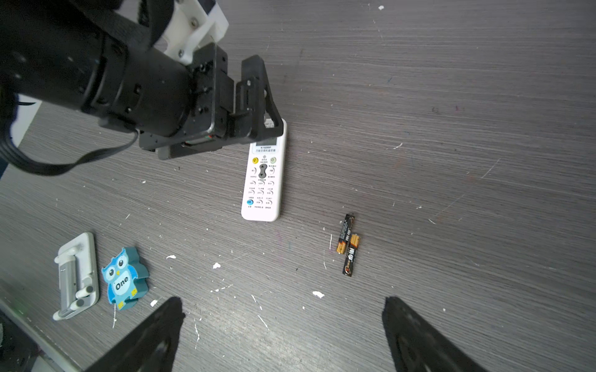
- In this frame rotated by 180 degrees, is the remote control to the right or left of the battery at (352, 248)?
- right
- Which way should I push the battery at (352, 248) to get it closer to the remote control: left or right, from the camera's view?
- left
